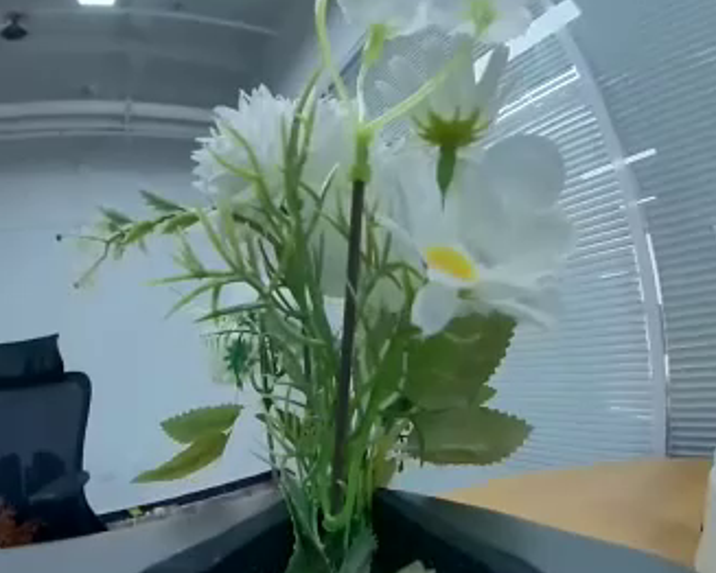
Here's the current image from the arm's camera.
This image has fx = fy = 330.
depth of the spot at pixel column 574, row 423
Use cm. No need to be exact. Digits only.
71

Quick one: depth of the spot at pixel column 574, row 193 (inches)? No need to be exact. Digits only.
29

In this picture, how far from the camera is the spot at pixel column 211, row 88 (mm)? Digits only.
2493

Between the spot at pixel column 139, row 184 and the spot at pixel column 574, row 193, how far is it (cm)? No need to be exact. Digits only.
270

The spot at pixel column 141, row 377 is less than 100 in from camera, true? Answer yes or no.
Yes.

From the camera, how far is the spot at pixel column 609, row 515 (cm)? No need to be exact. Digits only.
35

